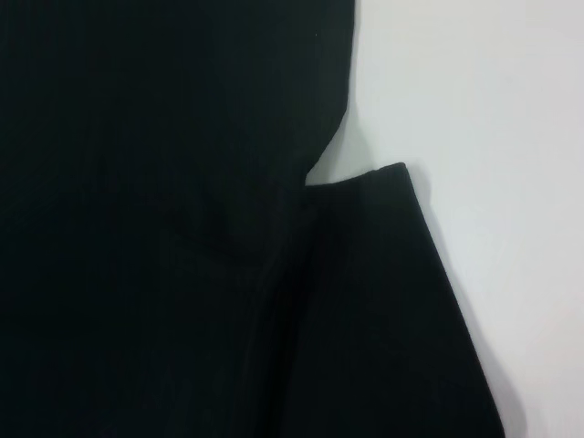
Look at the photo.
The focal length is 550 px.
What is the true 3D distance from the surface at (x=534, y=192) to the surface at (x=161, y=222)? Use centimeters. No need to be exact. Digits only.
16
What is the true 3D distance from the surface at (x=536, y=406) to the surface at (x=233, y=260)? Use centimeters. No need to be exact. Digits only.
13
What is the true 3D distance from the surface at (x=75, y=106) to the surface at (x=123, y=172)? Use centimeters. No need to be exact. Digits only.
6
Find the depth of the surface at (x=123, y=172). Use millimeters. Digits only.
277
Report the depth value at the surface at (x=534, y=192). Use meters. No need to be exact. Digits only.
0.22
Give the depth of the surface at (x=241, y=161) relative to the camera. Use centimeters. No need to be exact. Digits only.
26
